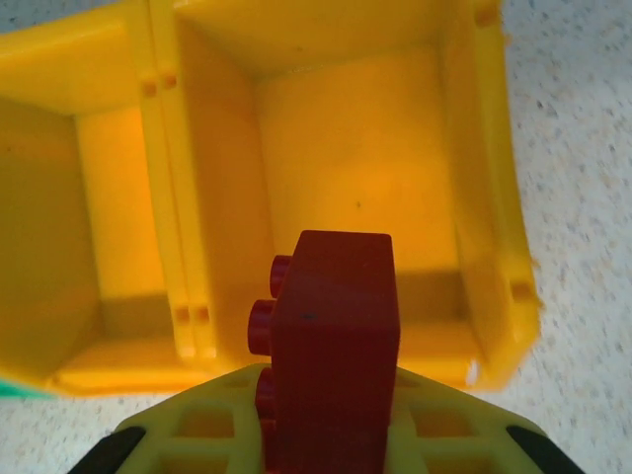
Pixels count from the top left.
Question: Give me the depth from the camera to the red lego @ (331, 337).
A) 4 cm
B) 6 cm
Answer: B) 6 cm

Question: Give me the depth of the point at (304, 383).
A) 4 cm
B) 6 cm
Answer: B) 6 cm

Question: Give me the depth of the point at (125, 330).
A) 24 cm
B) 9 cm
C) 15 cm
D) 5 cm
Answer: A) 24 cm

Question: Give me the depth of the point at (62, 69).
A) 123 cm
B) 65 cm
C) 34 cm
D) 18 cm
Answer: D) 18 cm

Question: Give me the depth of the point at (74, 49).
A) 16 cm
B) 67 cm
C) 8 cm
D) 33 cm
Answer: A) 16 cm

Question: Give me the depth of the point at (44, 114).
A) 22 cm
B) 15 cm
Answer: A) 22 cm

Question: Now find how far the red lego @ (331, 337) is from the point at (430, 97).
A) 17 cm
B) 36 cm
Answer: A) 17 cm

